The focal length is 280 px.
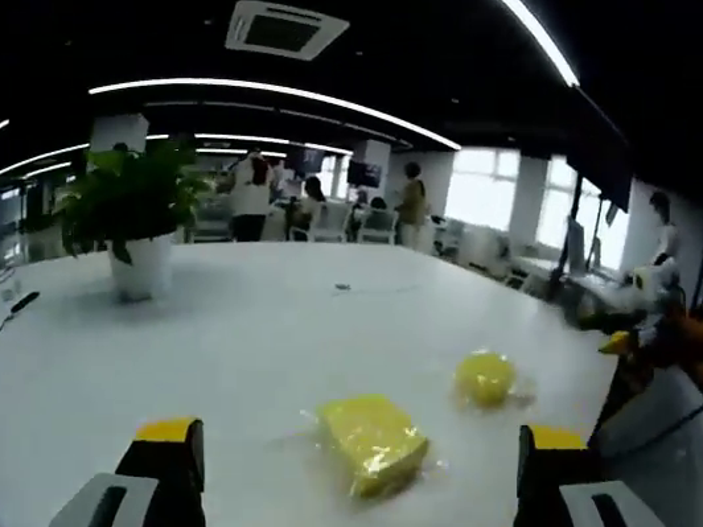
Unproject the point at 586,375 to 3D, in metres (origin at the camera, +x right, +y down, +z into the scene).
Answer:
(0.456, 0.203, 0.366)

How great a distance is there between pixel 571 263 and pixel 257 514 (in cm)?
120.9

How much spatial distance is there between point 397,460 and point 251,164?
2742 millimetres

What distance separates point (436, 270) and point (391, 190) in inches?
228.45

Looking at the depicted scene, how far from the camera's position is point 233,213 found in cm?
255.5

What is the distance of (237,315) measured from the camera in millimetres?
459

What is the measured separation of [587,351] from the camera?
46.5 cm

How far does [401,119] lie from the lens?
413.5cm

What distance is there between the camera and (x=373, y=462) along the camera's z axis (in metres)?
0.167

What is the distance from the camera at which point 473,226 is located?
4.600 meters

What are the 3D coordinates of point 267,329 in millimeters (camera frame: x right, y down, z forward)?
(-136, 104, 429)

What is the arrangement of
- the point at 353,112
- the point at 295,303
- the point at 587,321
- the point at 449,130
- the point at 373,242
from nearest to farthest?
the point at 295,303 < the point at 587,321 < the point at 373,242 < the point at 449,130 < the point at 353,112

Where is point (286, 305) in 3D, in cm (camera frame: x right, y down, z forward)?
(-12.8, 8.1, 53.0)

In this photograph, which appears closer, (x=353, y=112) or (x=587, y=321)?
(x=587, y=321)

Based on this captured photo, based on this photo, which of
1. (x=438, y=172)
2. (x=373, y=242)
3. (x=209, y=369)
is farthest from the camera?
(x=438, y=172)

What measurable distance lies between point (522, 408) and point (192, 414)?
0.405m

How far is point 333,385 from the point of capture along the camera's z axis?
12.53 inches

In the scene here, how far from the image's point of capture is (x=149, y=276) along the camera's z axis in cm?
45.0

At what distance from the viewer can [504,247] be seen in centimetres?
425.6

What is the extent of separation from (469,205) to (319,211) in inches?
135.32

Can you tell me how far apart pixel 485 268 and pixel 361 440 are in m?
4.924

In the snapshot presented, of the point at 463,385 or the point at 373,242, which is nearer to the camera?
the point at 463,385
